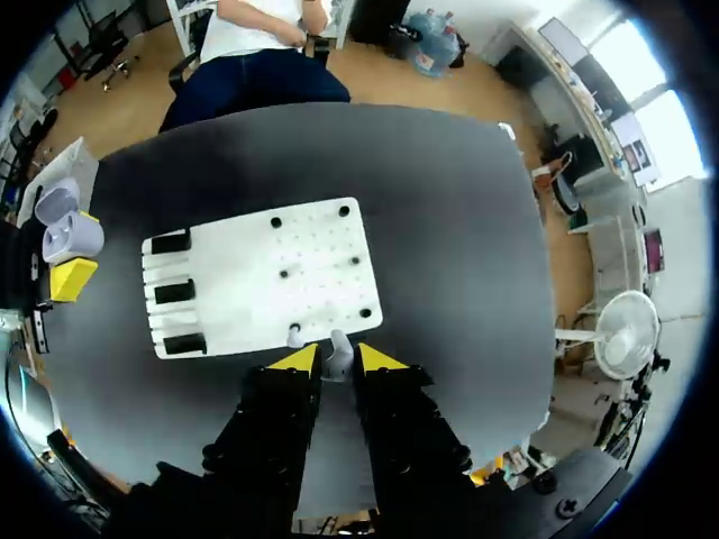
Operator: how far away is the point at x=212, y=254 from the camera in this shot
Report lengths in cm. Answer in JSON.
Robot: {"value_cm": 25.2}
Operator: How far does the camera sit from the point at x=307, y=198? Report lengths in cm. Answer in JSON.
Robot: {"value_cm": 28.5}
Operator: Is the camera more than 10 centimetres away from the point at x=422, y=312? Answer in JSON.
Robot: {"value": true}
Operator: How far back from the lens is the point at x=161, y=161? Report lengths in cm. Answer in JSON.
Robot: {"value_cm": 25.9}
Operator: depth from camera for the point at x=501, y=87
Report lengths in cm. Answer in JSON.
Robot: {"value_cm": 149.8}
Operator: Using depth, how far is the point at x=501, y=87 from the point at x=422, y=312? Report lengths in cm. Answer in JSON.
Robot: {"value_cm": 262.2}
